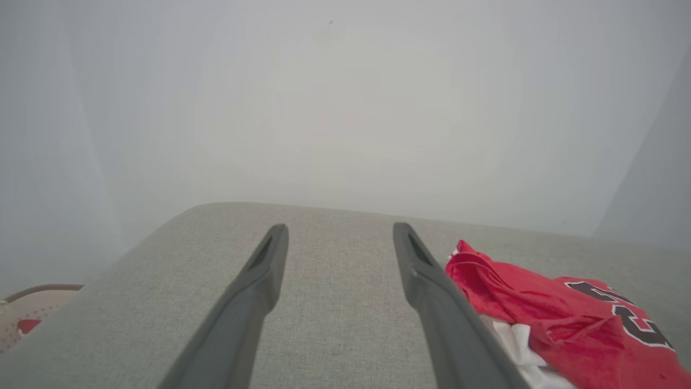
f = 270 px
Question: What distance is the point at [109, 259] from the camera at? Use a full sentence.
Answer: Looking through the camera, the point at [109, 259] is about 729 mm away.

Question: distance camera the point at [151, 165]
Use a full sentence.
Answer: The z-distance from the camera to the point at [151, 165] is 632 mm.

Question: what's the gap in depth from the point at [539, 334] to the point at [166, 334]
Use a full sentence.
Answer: The additional distance from the camera to the point at [166, 334], beyond the point at [539, 334], is 41 mm.

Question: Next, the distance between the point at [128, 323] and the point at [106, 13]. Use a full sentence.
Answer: Between the point at [128, 323] and the point at [106, 13], the distance is 594 mm.

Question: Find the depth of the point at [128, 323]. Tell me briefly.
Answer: The point at [128, 323] sits 248 mm from the camera.

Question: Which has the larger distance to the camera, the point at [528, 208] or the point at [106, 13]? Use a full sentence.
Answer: Depth comparison of the point at [528, 208] and the point at [106, 13]: the farther is the point at [528, 208].

